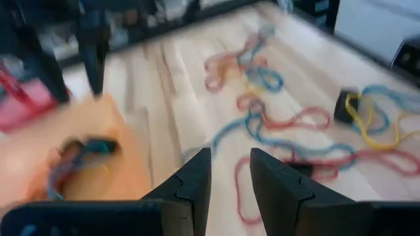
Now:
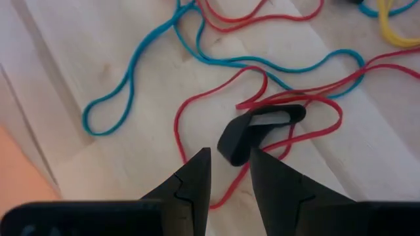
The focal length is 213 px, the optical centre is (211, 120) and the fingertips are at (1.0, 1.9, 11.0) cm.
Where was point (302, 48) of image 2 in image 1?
[317, 141]
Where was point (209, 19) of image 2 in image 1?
[265, 122]
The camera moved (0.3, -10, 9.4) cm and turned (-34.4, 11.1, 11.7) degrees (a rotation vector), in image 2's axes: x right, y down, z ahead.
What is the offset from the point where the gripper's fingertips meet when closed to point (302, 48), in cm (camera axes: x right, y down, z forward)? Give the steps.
In image 1: (317, 141)
Lens distortion: small
Corrected for the turn = (317, 141) rotated by (34.4, -11.1, -11.7) degrees = (269, -14)
Shift in y = -14 - 48 = -62 px
Pixels from centre = -14 - 120 = -134 px
Depth = (focal length * move down - pixels from centre * move ahead) / shift = (213 * (-10) - (-134) * 9.4) / (-62) = (-2130 - (-1259.6)) / (-62) = -870.4 / (-62) = 14.0 cm
Right of the camera = (x - centre x) * depth / focal length = (302 - 211) * 14.0 / 213 = 6.0 cm
Down from the camera = (y - centre y) * depth / focal length = (48 - 120) * 14.0 / 213 = -4.7 cm
From the fingertips = (right, down, depth) - fingertips = (6.0, -4.7, 14.0) - (1.0, 1.9, 11.0) = (5.0, -6.6, 3.0) cm
Between the fingers? no
